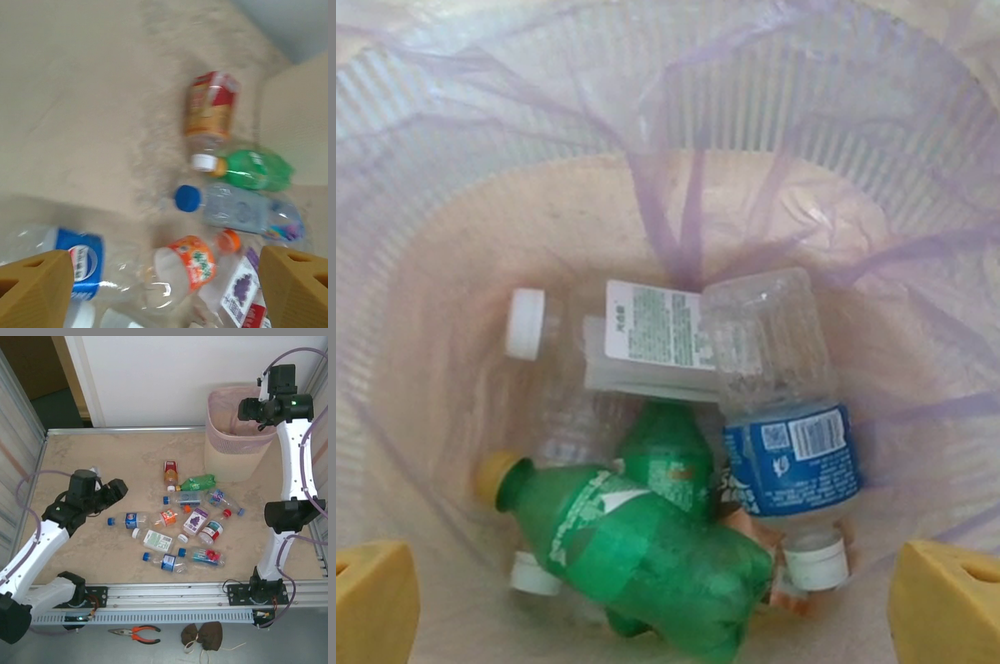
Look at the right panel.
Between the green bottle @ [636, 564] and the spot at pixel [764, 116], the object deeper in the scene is the green bottle @ [636, 564].
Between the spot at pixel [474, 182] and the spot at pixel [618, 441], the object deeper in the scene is the spot at pixel [618, 441].
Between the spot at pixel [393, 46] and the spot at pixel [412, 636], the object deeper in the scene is the spot at pixel [393, 46].
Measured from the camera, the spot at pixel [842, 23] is 22 cm away.
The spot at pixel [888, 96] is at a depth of 23 cm.
